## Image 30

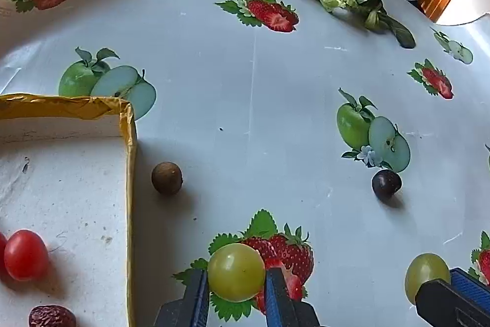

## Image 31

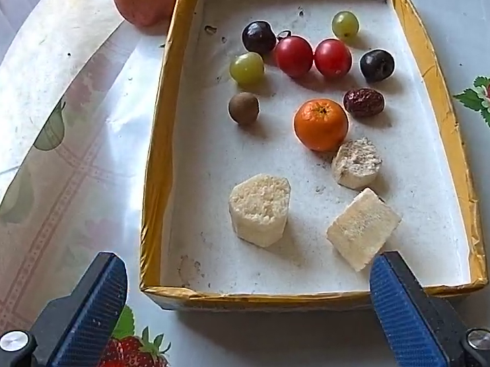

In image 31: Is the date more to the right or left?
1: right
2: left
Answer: 1
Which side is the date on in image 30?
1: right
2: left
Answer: 2
